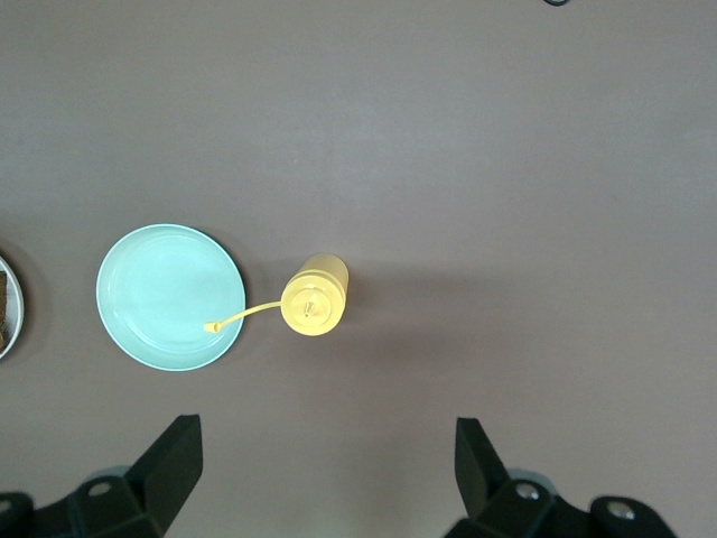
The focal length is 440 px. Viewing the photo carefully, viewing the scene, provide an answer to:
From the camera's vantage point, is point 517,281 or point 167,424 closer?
point 517,281

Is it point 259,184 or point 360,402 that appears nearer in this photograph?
point 259,184

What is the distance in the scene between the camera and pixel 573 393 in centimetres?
60.4

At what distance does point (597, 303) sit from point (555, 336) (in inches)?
2.83

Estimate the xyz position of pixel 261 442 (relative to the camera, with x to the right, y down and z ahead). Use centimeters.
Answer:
(-14.5, 24.9, 62.7)

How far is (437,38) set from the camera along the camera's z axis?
0.532m

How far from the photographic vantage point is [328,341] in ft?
1.963

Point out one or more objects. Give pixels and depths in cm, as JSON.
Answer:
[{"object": "yellow squeeze bottle", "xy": [314, 294], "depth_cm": 41.4}, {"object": "mint-green plate", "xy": [169, 296], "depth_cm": 58.6}]

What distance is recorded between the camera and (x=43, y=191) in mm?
573

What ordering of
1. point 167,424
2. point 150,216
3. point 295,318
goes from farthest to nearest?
point 167,424
point 150,216
point 295,318

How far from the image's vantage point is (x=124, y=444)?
2.075ft

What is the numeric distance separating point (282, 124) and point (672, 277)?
0.553m

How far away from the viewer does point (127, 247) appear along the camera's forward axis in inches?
22.26

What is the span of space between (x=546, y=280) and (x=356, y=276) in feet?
0.831

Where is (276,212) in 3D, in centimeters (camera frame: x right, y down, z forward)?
(-11.2, -7.7, 57.1)

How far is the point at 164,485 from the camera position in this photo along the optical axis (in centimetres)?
12.2

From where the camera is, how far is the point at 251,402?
617mm

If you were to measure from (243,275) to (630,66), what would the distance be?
559 mm
